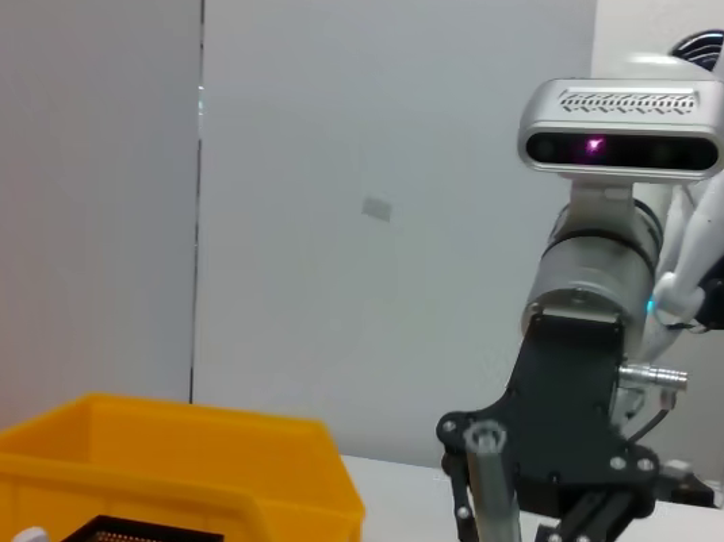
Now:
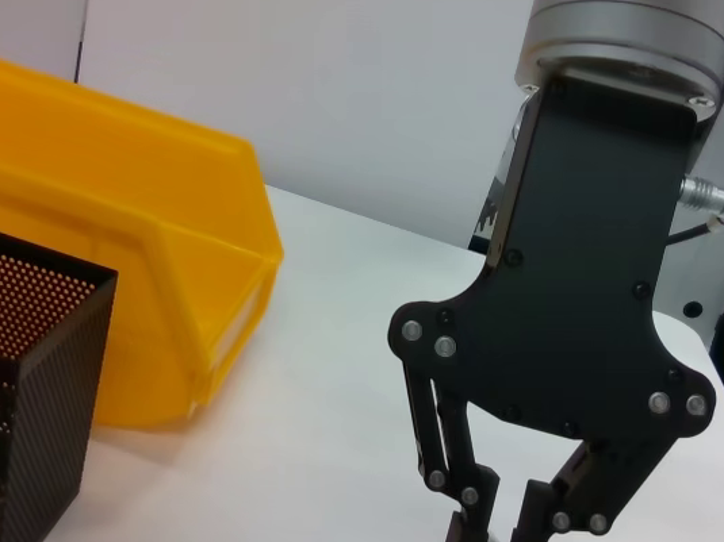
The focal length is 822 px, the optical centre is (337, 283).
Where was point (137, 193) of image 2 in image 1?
[241, 480]
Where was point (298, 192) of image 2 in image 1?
[387, 460]
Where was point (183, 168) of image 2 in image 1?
[273, 453]
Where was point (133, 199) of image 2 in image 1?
[238, 486]
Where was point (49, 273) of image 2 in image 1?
out of view
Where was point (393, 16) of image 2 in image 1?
[436, 299]
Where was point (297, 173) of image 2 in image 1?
[383, 444]
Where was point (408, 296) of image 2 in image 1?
hidden
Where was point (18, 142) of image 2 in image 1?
[147, 457]
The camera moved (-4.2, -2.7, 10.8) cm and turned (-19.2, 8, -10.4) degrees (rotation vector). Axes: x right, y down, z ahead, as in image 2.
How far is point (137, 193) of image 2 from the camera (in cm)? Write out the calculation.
In image 1: (241, 480)
Lens distortion: small
Without the rotation = (241, 480) rotated by (19.2, -8, 10.4) degrees = (115, 172)
Parallax in x = 115 - 137 = -22 px
Pixels from centre = 115 - 337 = -222 px
Depth = (focal length × move right - pixels from centre × move ahead) / parallax = (822 × (-4.2) - (-222) × 10.8) / (-22) = (-3452.4 - (-2397.6)) / (-22) = -1054.8 / (-22) = 47.9 cm
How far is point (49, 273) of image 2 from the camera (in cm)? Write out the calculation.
In image 1: out of view, so can't triangulate
Depth by eye ≈ 31.6 cm
